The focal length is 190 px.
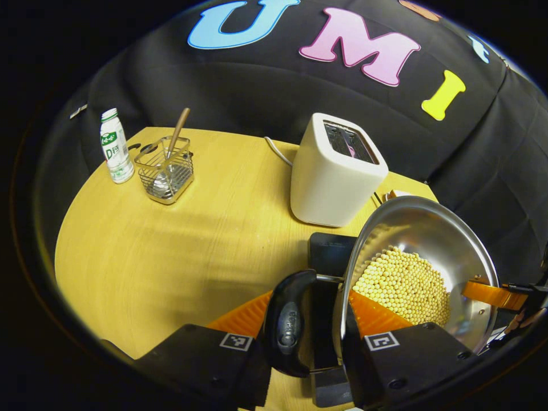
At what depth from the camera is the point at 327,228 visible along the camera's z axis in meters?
0.330

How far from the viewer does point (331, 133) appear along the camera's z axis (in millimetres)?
286

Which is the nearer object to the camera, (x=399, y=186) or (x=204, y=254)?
(x=204, y=254)

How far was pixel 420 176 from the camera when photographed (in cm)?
62.5

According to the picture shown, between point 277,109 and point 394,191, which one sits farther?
point 277,109

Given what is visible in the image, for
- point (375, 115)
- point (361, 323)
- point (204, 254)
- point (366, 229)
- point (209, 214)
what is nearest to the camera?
point (361, 323)

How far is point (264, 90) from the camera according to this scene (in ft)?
1.502

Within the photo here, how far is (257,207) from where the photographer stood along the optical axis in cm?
34.8

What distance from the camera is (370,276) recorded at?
0.512 ft

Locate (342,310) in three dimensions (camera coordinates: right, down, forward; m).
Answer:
(0.036, 0.068, 0.082)

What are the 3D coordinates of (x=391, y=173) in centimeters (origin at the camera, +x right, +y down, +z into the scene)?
(39.7, -12.8, 52.2)

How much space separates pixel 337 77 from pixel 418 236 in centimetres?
53.7

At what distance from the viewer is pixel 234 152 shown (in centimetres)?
46.6

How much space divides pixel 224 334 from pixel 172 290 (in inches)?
7.95

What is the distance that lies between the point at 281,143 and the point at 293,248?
0.381 metres

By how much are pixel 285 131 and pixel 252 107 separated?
146 millimetres

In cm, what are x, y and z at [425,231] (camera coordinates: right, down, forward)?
(19.5, 3.9, 17.5)

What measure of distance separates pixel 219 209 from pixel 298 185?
152 mm

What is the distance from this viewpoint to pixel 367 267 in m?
0.165

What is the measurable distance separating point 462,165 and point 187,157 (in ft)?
3.309

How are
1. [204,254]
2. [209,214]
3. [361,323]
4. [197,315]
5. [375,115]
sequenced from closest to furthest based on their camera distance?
1. [361,323]
2. [197,315]
3. [204,254]
4. [209,214]
5. [375,115]

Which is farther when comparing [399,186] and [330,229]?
[399,186]

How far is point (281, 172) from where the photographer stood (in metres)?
0.435
